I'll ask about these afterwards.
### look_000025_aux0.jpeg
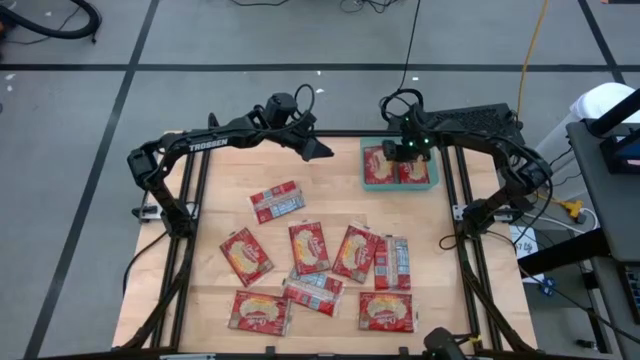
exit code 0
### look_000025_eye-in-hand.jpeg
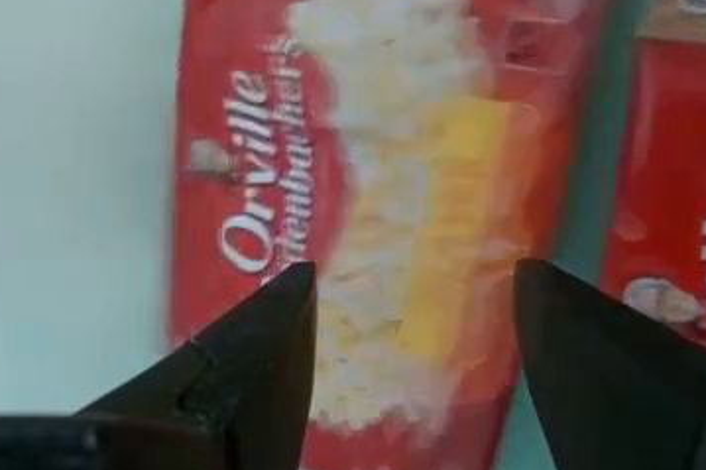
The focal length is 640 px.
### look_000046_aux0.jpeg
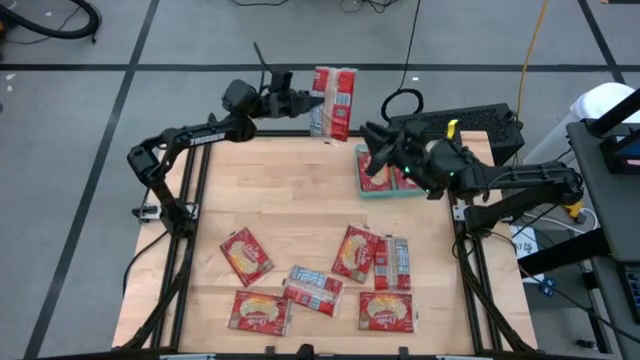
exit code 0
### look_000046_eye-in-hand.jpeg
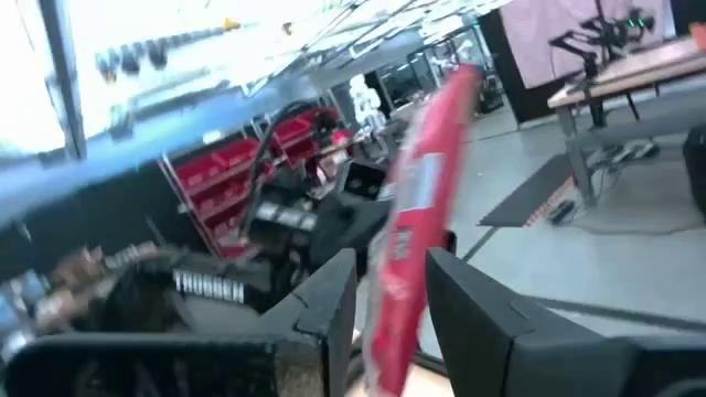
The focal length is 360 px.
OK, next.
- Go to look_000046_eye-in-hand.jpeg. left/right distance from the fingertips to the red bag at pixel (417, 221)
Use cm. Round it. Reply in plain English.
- Measured sideways from the fingers, the position of the red bag at pixel (417, 221) is 2 cm right.
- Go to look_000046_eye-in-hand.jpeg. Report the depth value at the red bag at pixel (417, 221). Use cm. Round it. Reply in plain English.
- The camera sees the red bag at pixel (417, 221) at a depth of 17 cm.
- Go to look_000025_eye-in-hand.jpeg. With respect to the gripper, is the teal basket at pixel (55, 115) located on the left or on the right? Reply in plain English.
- Compared with the jaws, the teal basket at pixel (55, 115) is off to the left.
